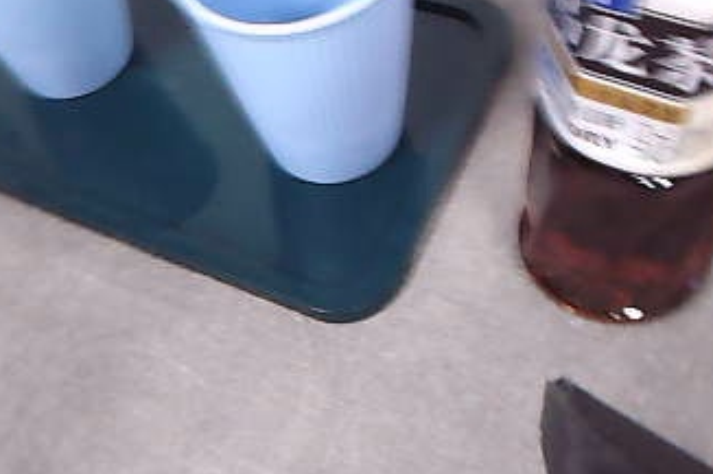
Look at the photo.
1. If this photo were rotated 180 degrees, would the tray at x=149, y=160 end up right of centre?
yes
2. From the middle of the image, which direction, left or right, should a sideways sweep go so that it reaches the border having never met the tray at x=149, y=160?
right
